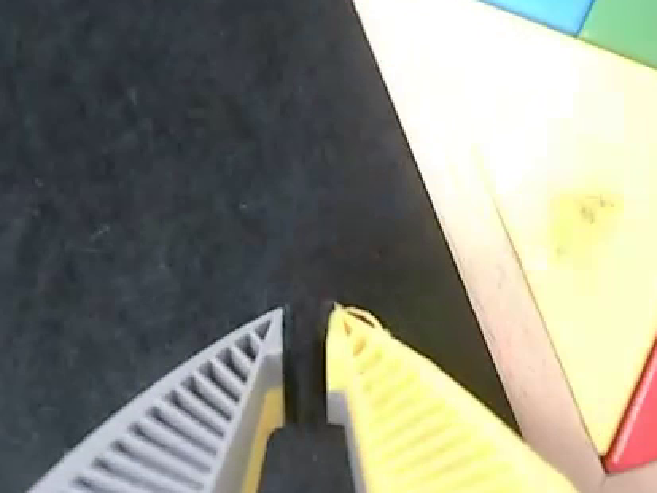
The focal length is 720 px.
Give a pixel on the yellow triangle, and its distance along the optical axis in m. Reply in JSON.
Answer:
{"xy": [614, 204], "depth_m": 0.137}

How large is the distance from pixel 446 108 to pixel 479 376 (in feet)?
0.171

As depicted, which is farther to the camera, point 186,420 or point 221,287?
point 221,287

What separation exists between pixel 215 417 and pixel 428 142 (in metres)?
0.070

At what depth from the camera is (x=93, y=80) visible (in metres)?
0.157

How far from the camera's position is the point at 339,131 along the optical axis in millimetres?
148

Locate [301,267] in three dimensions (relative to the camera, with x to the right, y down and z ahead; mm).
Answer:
(-5, 4, 145)

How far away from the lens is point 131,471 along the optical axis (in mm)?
91

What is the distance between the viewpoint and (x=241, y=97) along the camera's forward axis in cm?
15.1

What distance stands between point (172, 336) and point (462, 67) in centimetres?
7.9

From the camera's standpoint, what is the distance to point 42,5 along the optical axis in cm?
16.1

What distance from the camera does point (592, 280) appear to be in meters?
0.135

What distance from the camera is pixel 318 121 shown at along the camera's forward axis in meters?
0.149

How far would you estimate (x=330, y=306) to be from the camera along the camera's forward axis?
14.3 cm

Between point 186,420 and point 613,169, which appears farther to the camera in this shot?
point 613,169

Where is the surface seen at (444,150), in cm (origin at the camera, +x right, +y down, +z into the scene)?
(2.3, -1.9, 14.2)

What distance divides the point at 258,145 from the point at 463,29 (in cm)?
4.8

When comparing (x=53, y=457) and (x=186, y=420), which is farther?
(x=53, y=457)
